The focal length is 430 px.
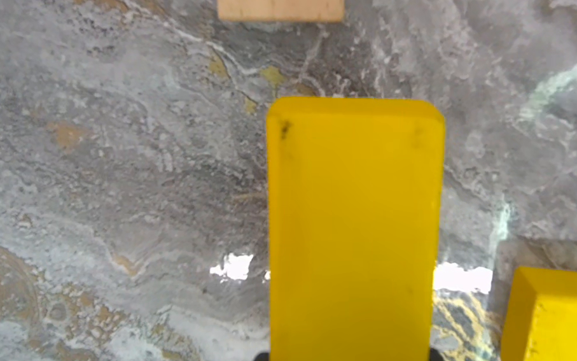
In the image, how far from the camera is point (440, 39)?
0.346ft

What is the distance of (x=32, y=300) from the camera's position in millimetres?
148

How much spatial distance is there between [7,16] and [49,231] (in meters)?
0.058

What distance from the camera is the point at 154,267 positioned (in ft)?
0.453

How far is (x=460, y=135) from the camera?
11.2 centimetres

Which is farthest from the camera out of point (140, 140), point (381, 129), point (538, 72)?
point (140, 140)

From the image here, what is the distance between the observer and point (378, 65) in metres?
0.110

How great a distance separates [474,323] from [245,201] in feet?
0.251

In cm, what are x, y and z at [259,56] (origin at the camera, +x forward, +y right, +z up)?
(11.4, -0.7, 3.1)

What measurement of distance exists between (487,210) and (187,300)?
0.093m

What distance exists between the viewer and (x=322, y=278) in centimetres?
7.7

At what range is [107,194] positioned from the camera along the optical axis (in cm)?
13.3

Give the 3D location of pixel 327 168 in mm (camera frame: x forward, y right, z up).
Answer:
(70, 7, 2)

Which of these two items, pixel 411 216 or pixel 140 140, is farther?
pixel 140 140

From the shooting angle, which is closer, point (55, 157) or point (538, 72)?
point (538, 72)

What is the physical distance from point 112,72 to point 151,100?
0.012m

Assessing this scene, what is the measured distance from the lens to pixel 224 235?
0.432ft
